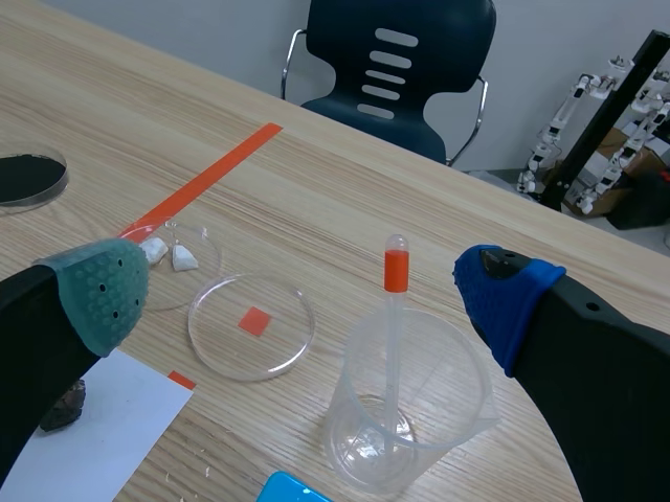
[request] How far does the orange-capped tube near x=395, y=267 sit from the spot at x=295, y=287? (Unit: mm) Number only.
[reply] 151
[request] Not the pixel distance, the real one: how far is the spot at x=439, y=217 from the spot at x=386, y=271? (Unit: mm) Number only.
[reply] 257
[request] Please tell me the depth of the orange-capped tube near x=395, y=267 as seen from the camera. (Unit: mm) Number only.
[reply] 209
[request] Which of the spot at x=386, y=271 and the spot at x=71, y=356 is at the front, depth-wise?
[reply] spot at x=71, y=356
[request] Report the depth value at the spot at x=439, y=217. (Unit: mm) Number only.
[reply] 451
[request] How far is the spot at x=295, y=287 from me, looking through this camera? (Unit: mm) Number only.
[reply] 343
[request] Taking depth into account, what's the distance between the spot at x=31, y=105 and the spot at x=168, y=347? (Unit: mm) Number only.
[reply] 346
[request] Is the spot at x=168, y=347 more than 100 mm from where the picture was taken? (Y/N)
[reply] Y
